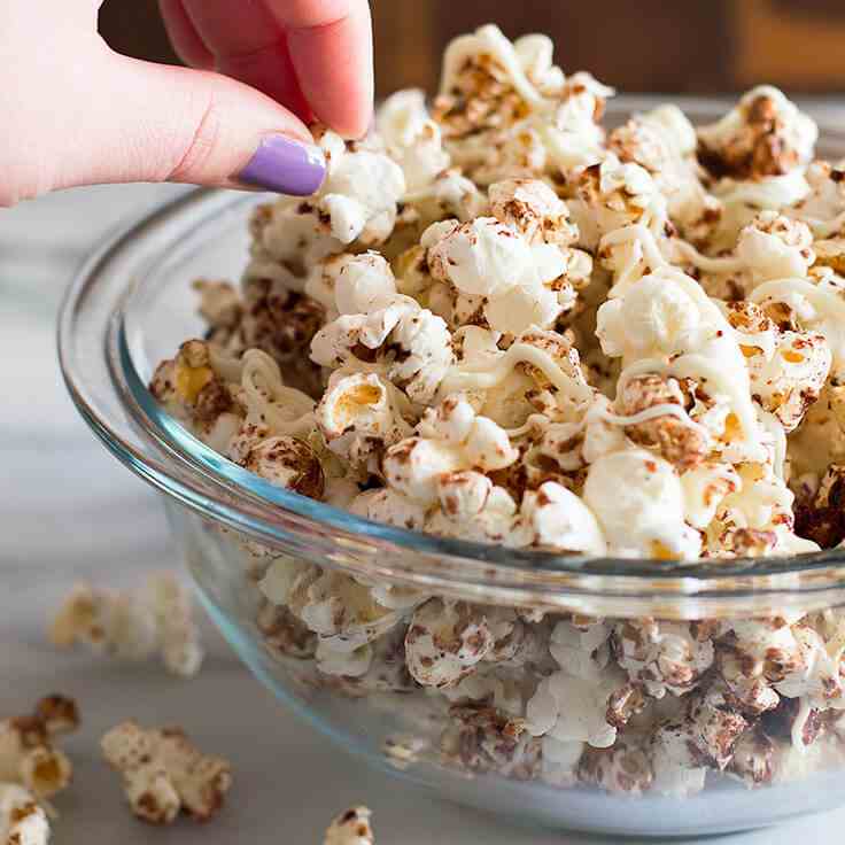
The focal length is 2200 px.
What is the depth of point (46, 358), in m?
0.692
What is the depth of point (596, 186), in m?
0.474
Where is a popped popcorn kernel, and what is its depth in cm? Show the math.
Pixel: (165, 773)
Edges: (102, 738), (222, 804)
Apparent size = √((222 - 102)² + (804 - 738)²) = 137 px
Actual size ≈ 3.1 cm
Distance = focal length × actual size / apparent size = 2200 × 3.1 / 137 = 49.8 cm
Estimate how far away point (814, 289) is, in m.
0.455
